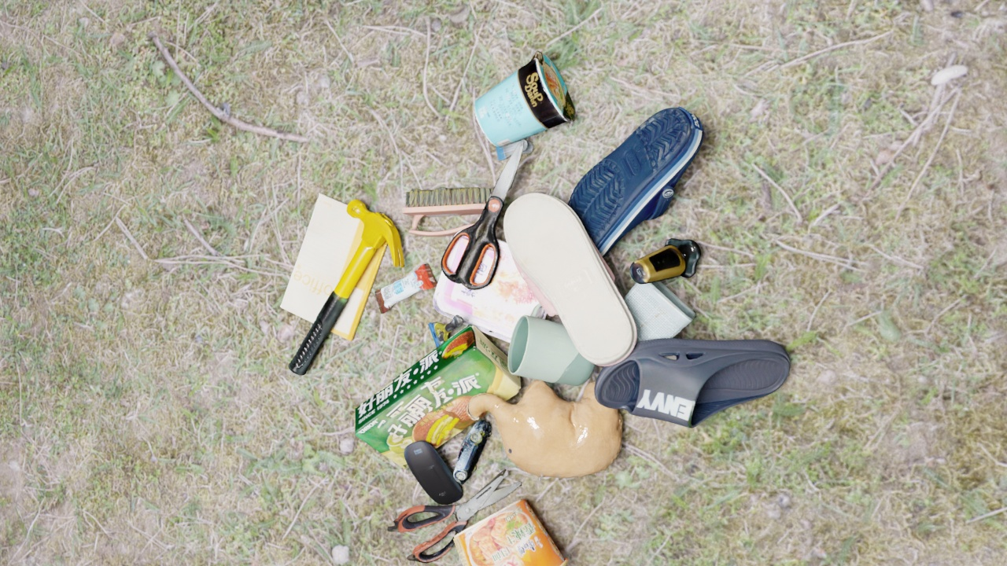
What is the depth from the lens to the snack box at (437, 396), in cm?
108.8
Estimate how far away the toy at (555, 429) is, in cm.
103.4
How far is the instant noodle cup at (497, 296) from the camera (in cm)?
108.4
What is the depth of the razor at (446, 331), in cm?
108.4
